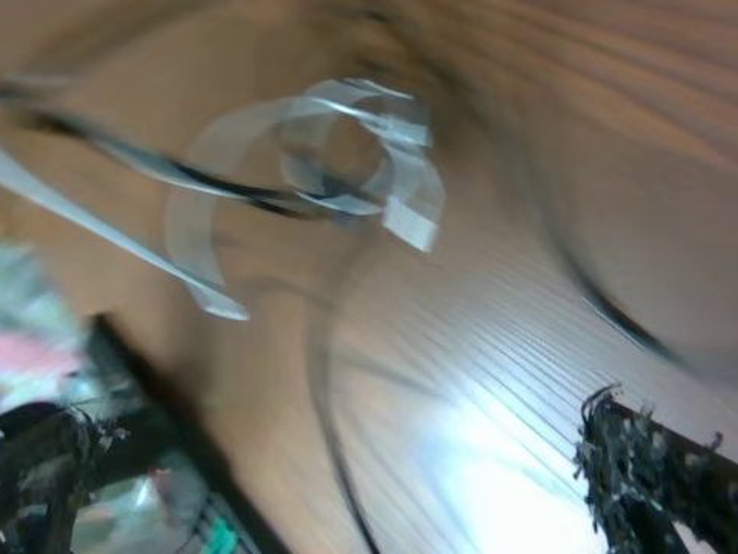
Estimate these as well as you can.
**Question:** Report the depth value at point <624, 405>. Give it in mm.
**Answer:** around 266 mm

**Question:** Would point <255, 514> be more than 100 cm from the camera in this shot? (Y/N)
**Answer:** N

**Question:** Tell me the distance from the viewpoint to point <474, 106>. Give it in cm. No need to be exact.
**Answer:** around 32 cm

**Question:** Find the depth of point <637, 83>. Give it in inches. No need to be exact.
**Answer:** around 10 in

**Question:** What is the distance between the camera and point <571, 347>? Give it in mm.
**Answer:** around 283 mm

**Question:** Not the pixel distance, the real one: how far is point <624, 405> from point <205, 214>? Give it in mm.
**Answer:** around 390 mm

